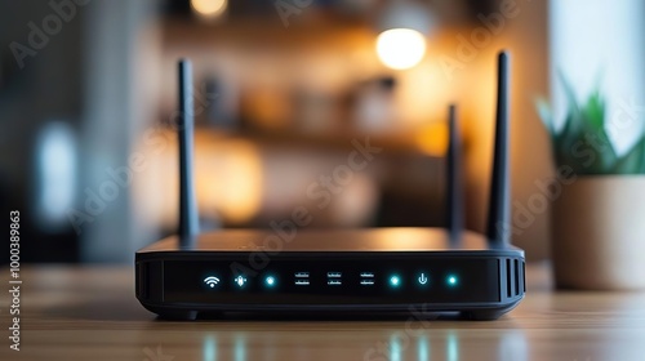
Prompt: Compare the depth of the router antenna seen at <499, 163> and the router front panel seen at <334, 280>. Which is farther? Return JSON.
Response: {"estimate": "router antenna"}

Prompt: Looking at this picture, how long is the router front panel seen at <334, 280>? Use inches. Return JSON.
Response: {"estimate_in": 8.8}

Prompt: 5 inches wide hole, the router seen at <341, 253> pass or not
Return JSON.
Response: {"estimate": false}

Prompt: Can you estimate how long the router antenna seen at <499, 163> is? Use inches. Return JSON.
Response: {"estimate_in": 5.4}

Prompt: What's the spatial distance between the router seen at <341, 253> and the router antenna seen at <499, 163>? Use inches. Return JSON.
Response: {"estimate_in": 7.4}

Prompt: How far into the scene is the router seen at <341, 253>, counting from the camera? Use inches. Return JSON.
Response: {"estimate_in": 25.4}

